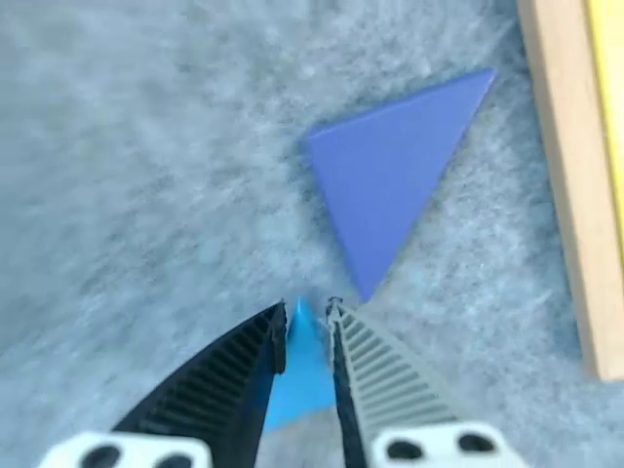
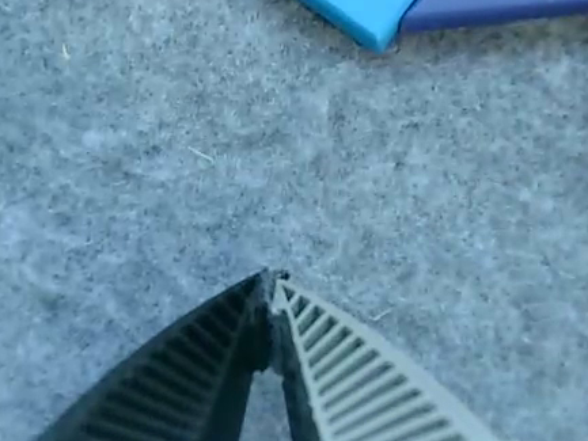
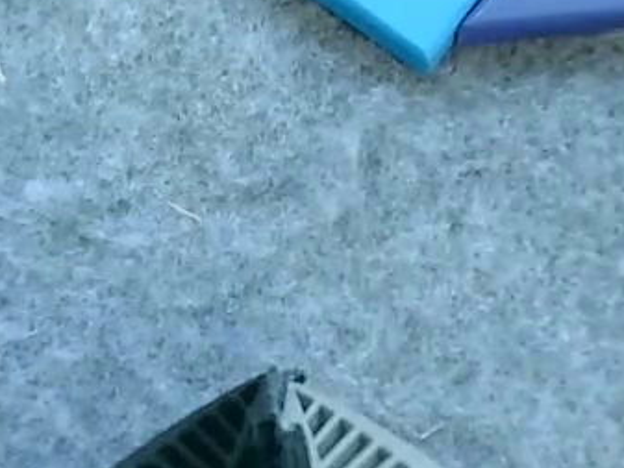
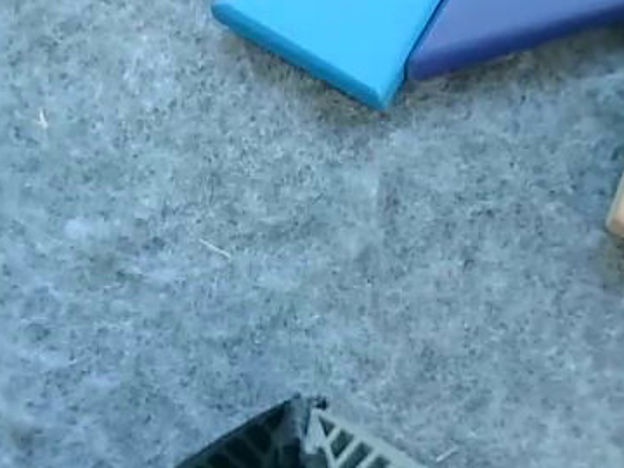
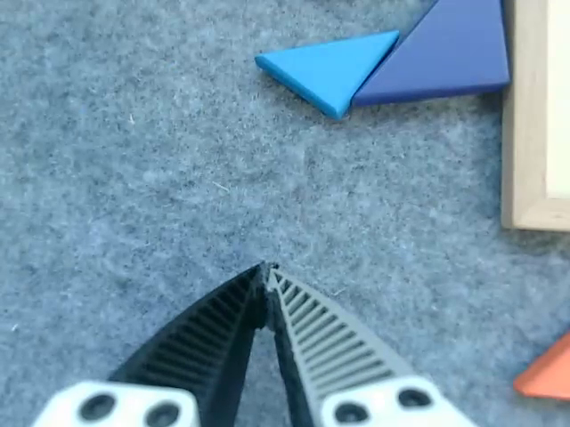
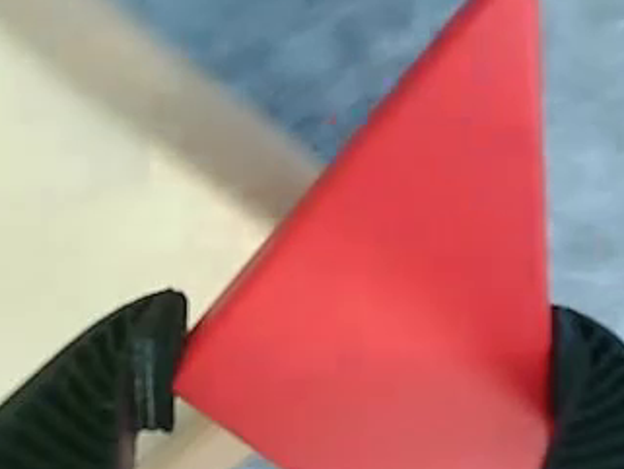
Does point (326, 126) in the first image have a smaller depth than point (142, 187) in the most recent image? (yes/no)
Yes
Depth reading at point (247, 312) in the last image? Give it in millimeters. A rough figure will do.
112
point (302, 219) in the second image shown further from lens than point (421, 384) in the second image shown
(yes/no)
Yes
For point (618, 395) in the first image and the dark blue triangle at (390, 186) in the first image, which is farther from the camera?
point (618, 395) in the first image
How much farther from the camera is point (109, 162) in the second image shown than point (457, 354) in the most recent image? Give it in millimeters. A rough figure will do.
26
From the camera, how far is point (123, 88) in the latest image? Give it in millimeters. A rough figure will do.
124
